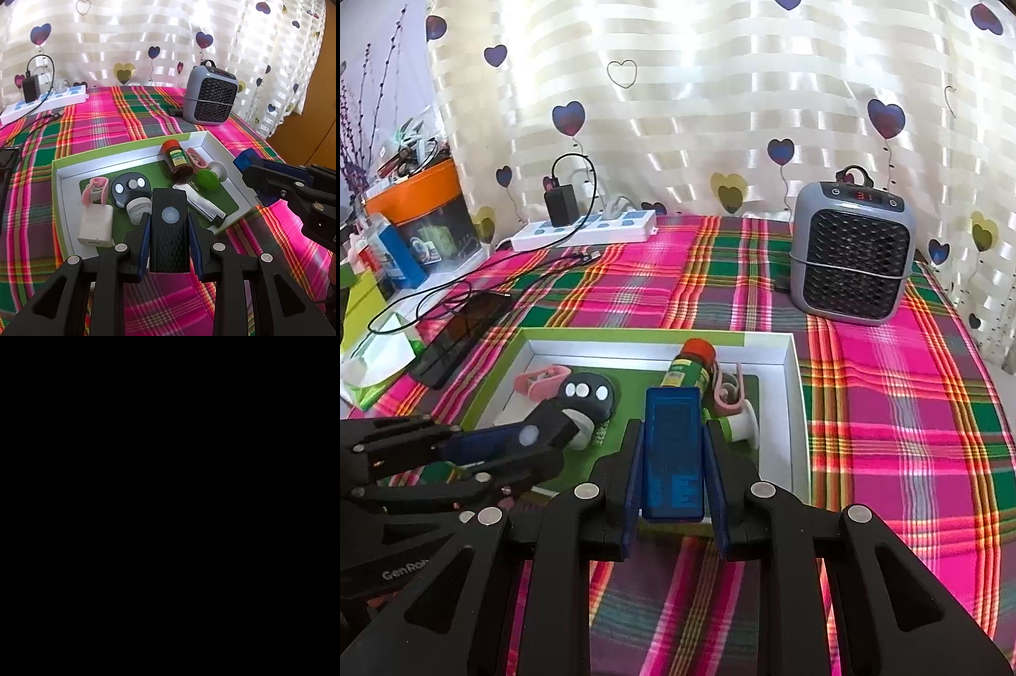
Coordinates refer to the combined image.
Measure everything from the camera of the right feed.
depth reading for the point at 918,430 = 19 cm
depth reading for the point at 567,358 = 28 cm
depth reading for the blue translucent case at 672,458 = 11 cm
